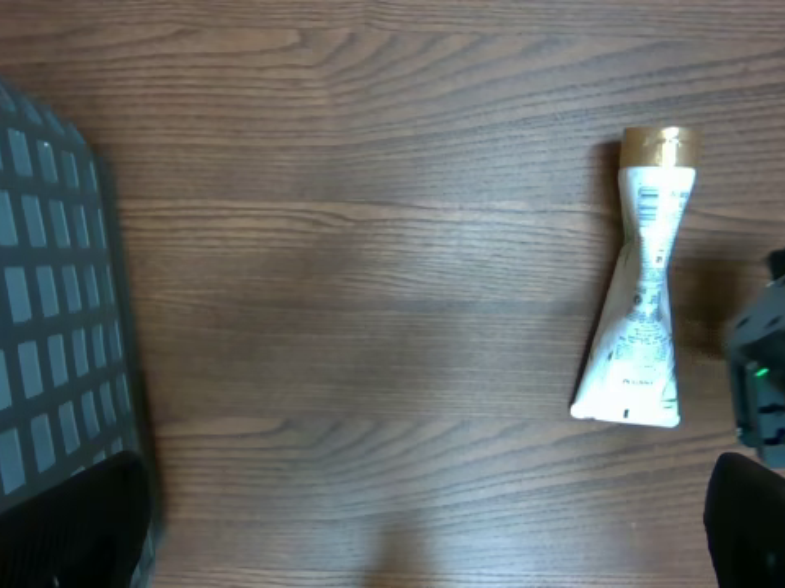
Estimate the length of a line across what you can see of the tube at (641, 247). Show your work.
Real size ≈ 20.3 cm
Edge pixels: (624, 421), (654, 128)
Size in the image = √((654 - 624)² + (421 - 128)²) = 295 px
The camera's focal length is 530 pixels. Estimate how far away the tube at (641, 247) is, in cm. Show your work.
Distance = focal length × real size / size in the image = 530 × 20.3 / 295 = 36.5 cm
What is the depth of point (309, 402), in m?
0.402
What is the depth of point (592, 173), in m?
0.389
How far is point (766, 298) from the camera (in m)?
0.266
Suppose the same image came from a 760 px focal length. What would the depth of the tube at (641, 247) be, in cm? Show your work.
Distance = focal length × real size / size in the image = 760 × 20.3 / 295 = 52.3 cm
